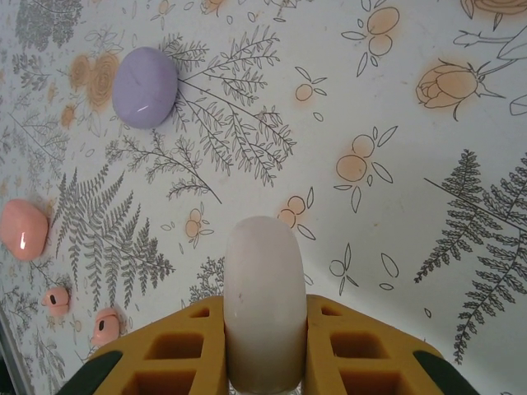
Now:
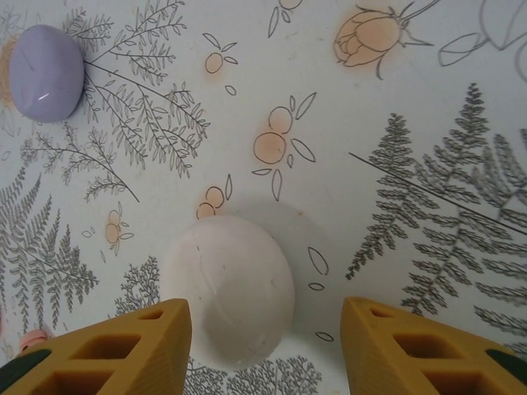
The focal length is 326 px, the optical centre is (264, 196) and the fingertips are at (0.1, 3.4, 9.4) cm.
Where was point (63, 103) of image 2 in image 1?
[158, 113]
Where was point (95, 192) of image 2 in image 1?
[177, 192]
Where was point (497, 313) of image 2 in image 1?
out of view
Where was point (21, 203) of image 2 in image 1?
[102, 196]
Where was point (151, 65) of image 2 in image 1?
[242, 88]
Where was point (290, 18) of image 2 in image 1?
[377, 63]
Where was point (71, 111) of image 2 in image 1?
[161, 120]
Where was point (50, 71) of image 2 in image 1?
[153, 86]
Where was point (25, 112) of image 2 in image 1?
[123, 119]
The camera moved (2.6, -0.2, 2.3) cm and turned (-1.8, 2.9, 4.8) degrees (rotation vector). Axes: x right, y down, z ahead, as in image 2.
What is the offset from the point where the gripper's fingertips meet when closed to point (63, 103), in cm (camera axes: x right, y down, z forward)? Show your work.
In image 1: (158, 113)
Lens distortion: small
Corrected for the turn = (158, 113) rotated by (1.8, -2.9, -4.8) degrees = (131, 110)
Parallax in x = 131 - 63 = 68 px
Pixels from centre = 131 - 264 = -133 px
Depth = (focal length * move right - pixels from centre * move ahead) / parallax = (326 * 2.6 - (-133) * 2.3) / 68 = (847.6 - (-305.9)) / 68 = 1153.5 / 68 = 17.0 cm
Right of the camera = (x - centre x) * depth / focal length = (63 - 264) * 17.0 / 326 = -10.5 cm
Down from the camera = (y - centre y) * depth / focal length = (103 - 196) * 17.0 / 326 = -4.8 cm
Offset = (right, down, depth) - fingertips = (-10.5, -4.8, 17.0) - (0.1, 3.4, 9.4) = (-10.6, -8.2, 7.6) cm
If I closed now, would that point be between the fingertips? no
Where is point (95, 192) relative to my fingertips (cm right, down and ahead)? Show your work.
In image 1: (177, 192)
Lens distortion: small
Corrected for the turn = (177, 192) rotated by (1.8, -2.9, -4.8) degrees = (159, 190)
Parallax in x = 159 - 95 = 64 px
Pixels from centre = 159 - 264 = -105 px
Depth = (focal length * move right - pixels from centre * move ahead) / parallax = (326 * 2.6 - (-105) * 2.3) / 64 = (847.6 - (-241.5)) / 64 = 1089.1 / 64 = 17.0 cm
Right of the camera = (x - centre x) * depth / focal length = (95 - 264) * 17.0 / 326 = -8.8 cm
Down from the camera = (y - centre y) * depth / focal length = (192 - 196) * 17.0 / 326 = -0.2 cm
Offset = (right, down, depth) - fingertips = (-8.8, -0.2, 17.0) - (0.1, 3.4, 9.4) = (-8.9, -3.6, 7.6) cm
If I closed now, would that point be between the fingertips? no
